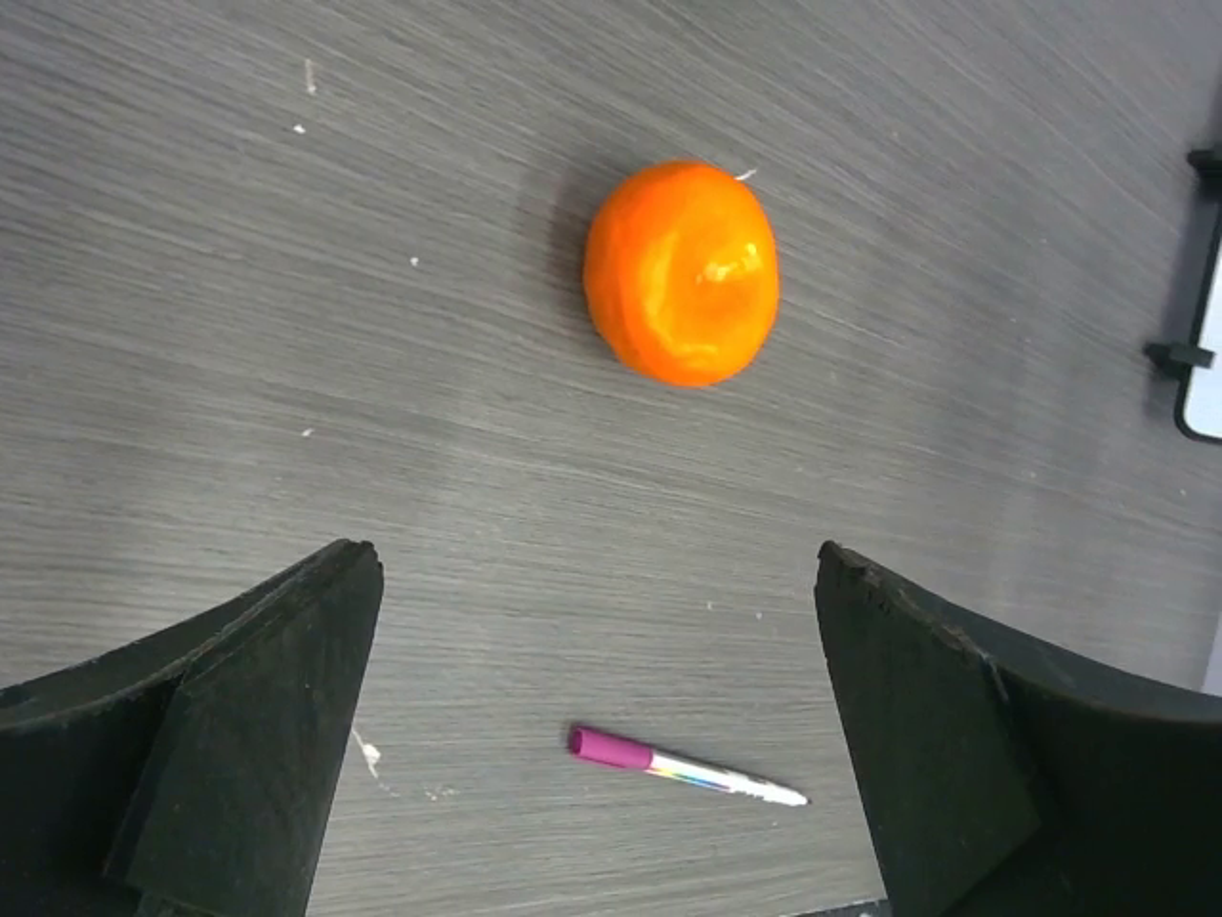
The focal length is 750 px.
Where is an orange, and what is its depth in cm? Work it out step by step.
Pixel: (680, 247)
Opposite edges: (681, 163), (681, 384)
Apparent size = 384 - 163 = 221 px
Real size ≈ 8.0 cm
Depth = focal length × real size / apparent size = 750 × 8.0 / 221 = 27.1 cm
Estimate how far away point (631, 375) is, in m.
0.328
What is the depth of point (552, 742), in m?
0.330
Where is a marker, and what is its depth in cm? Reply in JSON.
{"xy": [596, 746], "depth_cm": 33.2}
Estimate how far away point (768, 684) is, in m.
0.395
